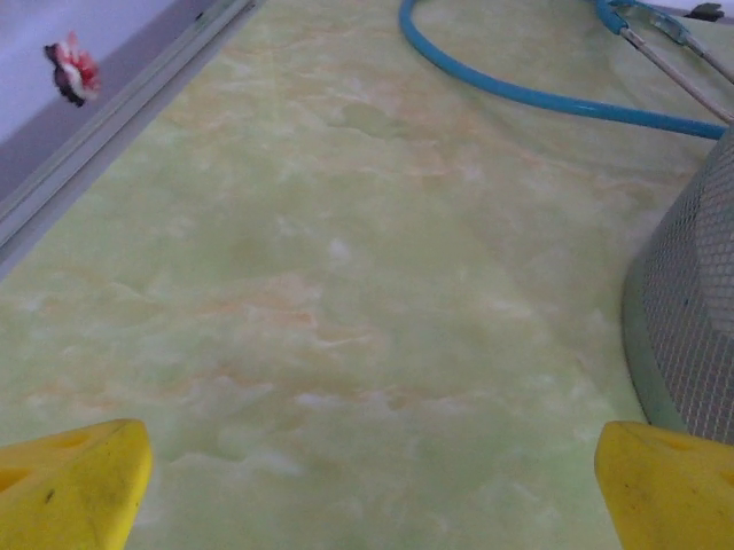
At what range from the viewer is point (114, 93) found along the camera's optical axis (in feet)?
1.066

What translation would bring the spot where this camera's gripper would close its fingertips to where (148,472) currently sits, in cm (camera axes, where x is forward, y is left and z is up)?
(0.1, 4.8, -1.3)

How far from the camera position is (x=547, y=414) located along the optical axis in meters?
0.166

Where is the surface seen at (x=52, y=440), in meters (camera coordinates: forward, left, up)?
(0.078, 0.055, -0.029)

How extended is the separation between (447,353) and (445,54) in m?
0.211

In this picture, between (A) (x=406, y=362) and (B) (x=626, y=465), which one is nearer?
(B) (x=626, y=465)

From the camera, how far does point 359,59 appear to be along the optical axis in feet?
0.987

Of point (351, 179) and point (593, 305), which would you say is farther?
point (351, 179)

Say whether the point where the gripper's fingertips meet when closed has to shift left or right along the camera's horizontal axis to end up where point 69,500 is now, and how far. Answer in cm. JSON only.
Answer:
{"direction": "left", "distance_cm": 4.8}

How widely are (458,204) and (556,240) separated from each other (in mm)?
50

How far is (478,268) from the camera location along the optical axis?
20.4 centimetres

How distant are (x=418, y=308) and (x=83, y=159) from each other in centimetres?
20.6

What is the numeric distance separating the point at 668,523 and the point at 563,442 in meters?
0.088

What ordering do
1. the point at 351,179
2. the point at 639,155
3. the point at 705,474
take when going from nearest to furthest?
1. the point at 705,474
2. the point at 351,179
3. the point at 639,155

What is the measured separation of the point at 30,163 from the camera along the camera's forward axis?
265 millimetres

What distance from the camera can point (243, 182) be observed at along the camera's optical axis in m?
0.230

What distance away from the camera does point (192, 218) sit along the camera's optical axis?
215 mm

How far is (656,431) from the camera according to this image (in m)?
0.085

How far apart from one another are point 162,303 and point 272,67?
0.182 meters

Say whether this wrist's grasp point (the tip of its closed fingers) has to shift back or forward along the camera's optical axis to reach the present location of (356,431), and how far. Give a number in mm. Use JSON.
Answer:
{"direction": "forward", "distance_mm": 64}

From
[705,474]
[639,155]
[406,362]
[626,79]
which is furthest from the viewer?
[626,79]

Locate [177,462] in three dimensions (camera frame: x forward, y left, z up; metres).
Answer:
(0.151, 0.064, -0.063)

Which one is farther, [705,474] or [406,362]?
[406,362]

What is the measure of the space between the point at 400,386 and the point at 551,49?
10.98 inches

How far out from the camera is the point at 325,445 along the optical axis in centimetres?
15.6

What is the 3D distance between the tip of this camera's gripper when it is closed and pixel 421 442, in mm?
72

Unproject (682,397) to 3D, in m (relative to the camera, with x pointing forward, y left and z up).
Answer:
(0.148, -0.105, -0.041)
